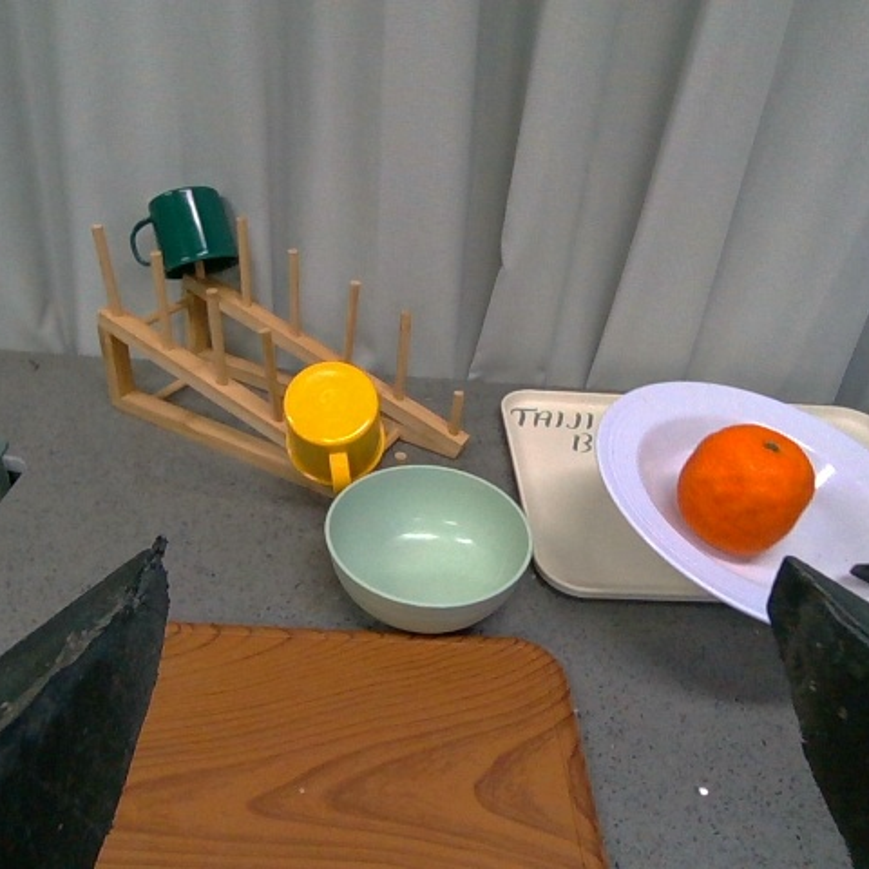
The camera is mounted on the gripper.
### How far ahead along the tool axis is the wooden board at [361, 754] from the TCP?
6.9 in

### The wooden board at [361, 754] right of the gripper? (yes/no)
No

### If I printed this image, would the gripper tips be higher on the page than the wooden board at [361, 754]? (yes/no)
Yes

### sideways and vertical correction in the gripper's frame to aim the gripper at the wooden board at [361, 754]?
1.1 in left, then 10.7 in down

